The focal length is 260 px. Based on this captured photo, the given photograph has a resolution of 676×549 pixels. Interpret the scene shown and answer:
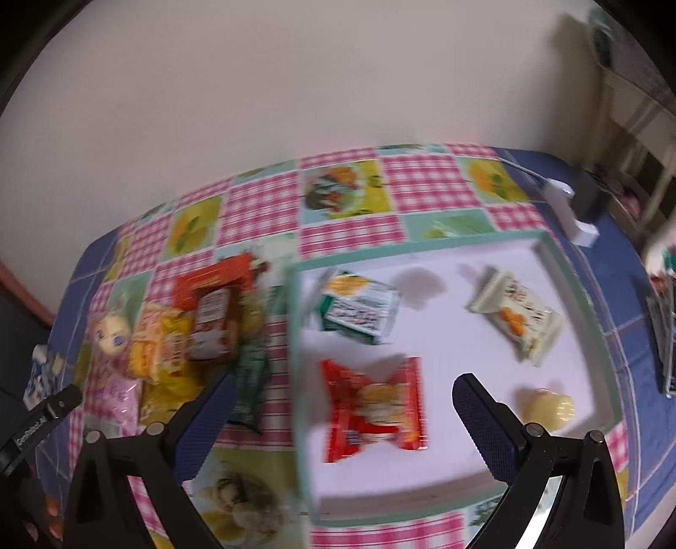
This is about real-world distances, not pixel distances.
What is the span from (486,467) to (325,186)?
14.87 inches

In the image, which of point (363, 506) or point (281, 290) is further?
point (281, 290)

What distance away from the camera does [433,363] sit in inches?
8.13

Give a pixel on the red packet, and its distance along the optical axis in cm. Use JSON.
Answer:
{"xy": [374, 406], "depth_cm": 14.9}

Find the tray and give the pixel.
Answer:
(566, 270)

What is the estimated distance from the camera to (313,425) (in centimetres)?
19.4

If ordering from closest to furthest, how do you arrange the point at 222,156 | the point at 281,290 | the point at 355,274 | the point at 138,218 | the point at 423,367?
the point at 423,367 → the point at 355,274 → the point at 281,290 → the point at 222,156 → the point at 138,218

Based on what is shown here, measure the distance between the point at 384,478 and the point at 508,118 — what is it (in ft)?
1.868

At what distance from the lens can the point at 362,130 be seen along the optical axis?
359 mm

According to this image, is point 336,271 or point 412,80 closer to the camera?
point 336,271

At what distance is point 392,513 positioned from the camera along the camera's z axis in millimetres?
142

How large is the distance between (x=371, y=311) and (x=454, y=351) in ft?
0.270

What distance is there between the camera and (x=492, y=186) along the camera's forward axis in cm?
31.9

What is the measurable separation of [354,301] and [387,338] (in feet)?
0.146

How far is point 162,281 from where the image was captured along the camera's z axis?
315mm

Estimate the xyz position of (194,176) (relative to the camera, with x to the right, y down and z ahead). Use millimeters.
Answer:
(-275, -226, 390)

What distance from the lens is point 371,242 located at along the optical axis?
11.39 inches

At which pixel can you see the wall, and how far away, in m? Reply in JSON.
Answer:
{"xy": [295, 84], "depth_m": 0.286}

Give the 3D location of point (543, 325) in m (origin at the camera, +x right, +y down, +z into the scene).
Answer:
(0.184, 0.026, 0.186)

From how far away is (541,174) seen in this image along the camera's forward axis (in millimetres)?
331
